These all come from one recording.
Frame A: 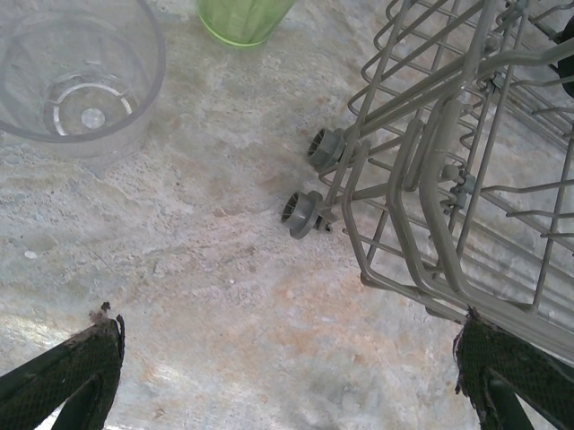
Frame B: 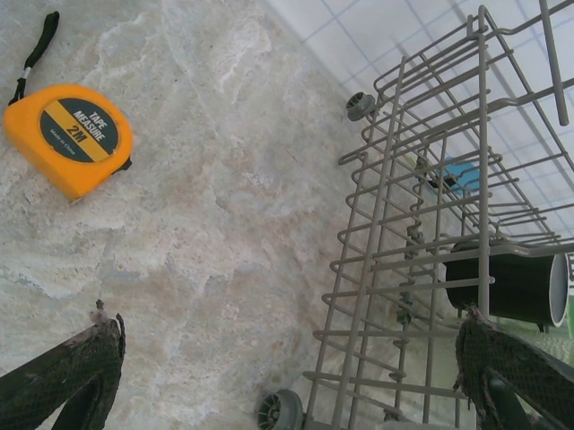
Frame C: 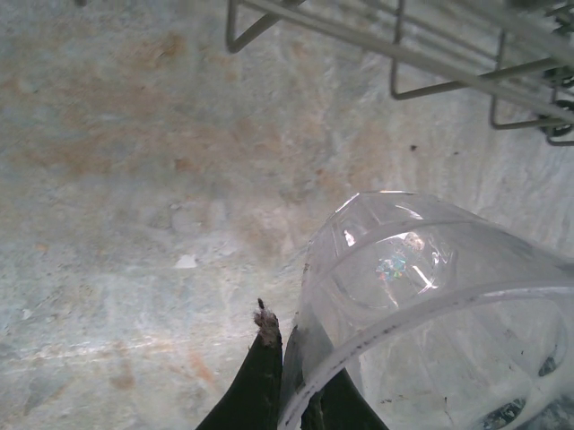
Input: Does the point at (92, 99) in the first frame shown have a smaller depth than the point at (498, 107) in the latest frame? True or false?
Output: true
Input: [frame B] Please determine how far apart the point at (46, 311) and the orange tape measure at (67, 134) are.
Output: 99 mm
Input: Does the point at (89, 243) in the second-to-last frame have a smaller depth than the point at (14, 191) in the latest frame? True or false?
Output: false
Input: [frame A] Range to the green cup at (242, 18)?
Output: 223 mm
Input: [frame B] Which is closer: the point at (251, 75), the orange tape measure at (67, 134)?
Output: the orange tape measure at (67, 134)
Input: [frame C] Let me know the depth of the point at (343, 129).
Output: 244 mm
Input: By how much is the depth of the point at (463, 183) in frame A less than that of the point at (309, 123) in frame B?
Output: 107 mm
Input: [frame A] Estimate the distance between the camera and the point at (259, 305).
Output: 248 mm
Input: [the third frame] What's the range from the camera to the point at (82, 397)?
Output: 179 mm
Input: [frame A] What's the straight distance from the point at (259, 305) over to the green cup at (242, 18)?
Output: 191 mm
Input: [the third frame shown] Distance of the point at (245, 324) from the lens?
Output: 221 mm
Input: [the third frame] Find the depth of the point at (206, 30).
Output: 192 mm
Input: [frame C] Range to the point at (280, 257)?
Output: 229 mm
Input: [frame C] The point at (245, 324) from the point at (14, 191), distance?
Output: 141 mm
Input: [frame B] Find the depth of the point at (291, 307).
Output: 300 mm
